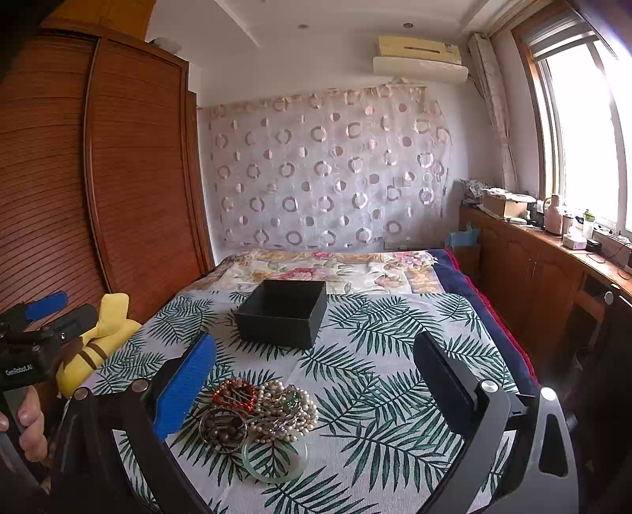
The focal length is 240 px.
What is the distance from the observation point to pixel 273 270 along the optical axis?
140.0cm

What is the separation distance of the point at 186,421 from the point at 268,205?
2.137m

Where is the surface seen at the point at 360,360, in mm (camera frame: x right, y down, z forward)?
(65, 135, 329)

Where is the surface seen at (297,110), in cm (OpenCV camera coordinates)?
(-15.9, -138.9, 185.5)

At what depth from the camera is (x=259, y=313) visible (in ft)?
1.457

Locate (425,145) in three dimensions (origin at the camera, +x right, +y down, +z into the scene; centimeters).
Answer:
(96.5, -105.8, 179.0)

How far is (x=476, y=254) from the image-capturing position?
1597 millimetres

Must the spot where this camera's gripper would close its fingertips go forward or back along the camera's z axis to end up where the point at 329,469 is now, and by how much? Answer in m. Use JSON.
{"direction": "forward", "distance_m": 0.050}

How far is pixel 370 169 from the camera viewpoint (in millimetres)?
1962

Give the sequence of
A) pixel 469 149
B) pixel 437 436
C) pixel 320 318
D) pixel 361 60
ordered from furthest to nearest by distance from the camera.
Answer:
pixel 469 149, pixel 361 60, pixel 320 318, pixel 437 436

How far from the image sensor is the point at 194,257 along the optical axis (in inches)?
54.11

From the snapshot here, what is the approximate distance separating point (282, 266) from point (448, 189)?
164.0cm

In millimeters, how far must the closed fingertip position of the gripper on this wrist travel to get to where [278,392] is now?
199

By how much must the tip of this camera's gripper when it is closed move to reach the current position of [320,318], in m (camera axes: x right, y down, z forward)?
(0.008, 0.052, 0.286)

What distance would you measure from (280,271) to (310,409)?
3.853ft

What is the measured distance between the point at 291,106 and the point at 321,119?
30.6 cm

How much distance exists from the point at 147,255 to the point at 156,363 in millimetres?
871

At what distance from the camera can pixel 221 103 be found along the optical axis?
1881 millimetres

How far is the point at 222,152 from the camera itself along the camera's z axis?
6.774 feet

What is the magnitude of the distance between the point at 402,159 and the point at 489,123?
105.6cm

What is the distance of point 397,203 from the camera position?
202.7cm

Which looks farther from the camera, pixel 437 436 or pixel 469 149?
pixel 469 149

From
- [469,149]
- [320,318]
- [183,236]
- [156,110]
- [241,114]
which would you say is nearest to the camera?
[320,318]

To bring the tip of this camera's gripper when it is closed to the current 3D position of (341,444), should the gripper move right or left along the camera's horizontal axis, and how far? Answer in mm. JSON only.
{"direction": "right", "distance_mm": 27}

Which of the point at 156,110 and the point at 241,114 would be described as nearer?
the point at 156,110

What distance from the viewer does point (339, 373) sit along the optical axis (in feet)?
1.017

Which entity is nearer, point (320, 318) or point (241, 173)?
point (320, 318)
